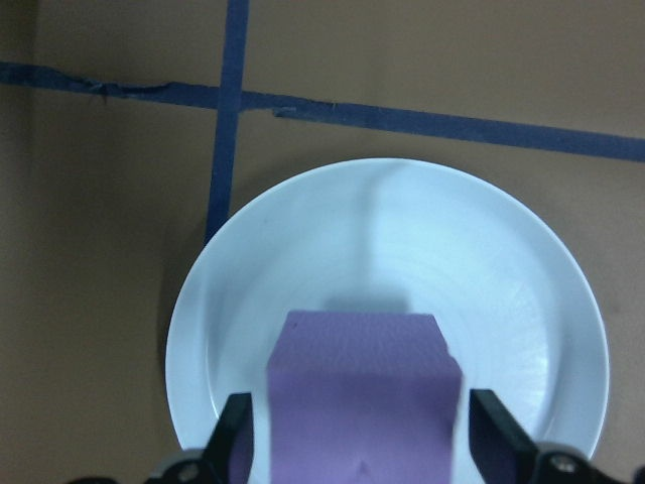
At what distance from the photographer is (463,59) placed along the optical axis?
215 millimetres

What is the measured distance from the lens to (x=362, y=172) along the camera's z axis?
0.207m

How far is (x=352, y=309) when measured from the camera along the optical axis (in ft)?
0.721

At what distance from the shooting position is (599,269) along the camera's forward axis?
0.731 ft

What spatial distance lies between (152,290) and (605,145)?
0.738 feet

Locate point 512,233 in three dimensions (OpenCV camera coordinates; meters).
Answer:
(0.083, -0.004, 0.208)

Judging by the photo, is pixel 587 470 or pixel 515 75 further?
pixel 515 75

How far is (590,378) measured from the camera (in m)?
0.211

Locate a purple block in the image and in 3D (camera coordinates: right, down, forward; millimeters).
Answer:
(362, 387), at (13, 51, 164)

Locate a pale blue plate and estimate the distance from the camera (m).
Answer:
[403, 251], 0.215 m

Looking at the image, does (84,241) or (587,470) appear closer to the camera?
(587,470)

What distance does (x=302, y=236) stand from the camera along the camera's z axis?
216 millimetres

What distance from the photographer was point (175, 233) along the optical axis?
0.728ft

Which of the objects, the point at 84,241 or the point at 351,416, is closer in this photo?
the point at 351,416

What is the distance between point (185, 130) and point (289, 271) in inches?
3.22

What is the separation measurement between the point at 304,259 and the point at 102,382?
0.120m

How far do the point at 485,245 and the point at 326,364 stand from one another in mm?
94

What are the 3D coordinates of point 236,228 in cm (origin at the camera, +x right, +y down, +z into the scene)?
(-4.1, -0.6, 21.0)

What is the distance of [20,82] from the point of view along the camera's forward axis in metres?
0.222
